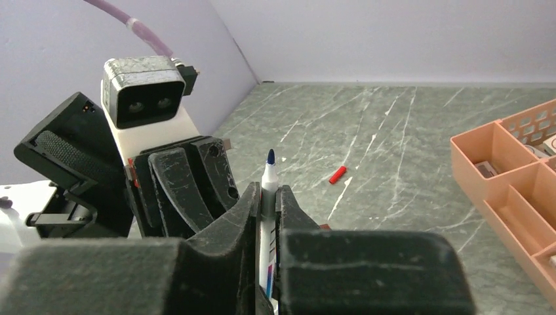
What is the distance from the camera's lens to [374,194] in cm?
50.1

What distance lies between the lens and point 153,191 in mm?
187

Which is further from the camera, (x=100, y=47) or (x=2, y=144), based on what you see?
(x=100, y=47)

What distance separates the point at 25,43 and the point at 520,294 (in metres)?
0.91

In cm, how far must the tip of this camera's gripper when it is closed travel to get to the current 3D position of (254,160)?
56.8

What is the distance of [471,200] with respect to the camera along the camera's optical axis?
16.46 inches

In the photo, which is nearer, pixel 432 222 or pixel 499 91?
pixel 432 222

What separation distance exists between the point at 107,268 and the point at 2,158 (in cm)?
76.0

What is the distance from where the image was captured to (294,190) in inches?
23.16

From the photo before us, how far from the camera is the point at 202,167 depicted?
0.20m

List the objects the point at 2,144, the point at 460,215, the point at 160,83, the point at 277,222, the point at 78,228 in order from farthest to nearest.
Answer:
1. the point at 2,144
2. the point at 460,215
3. the point at 78,228
4. the point at 160,83
5. the point at 277,222

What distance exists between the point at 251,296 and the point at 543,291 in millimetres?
387

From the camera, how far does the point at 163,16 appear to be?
29.39 inches

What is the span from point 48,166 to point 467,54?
2.218 ft

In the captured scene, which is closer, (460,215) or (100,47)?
(460,215)

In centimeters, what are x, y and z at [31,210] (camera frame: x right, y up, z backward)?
(-23.1, -5.0, -25.8)

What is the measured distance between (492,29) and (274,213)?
0.58 m

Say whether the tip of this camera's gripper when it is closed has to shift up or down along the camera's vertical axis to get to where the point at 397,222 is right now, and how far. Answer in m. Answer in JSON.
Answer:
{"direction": "down", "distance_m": 0.086}

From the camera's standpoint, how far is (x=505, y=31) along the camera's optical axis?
49.0 centimetres

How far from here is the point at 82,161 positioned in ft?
0.73

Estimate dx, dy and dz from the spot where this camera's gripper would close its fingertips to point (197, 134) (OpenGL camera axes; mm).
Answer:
(-62, 35, -74)

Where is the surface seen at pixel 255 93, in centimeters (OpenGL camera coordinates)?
(-9.3, 21.0, -95.3)

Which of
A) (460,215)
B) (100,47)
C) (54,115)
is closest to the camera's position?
(54,115)

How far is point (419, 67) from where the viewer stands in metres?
0.64

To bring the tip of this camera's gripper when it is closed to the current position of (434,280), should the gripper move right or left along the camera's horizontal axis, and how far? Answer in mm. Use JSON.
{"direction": "right", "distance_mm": 22}

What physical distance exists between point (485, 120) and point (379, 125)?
0.19 m

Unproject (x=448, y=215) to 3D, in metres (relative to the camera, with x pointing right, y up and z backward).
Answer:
(0.247, -0.089, -0.423)
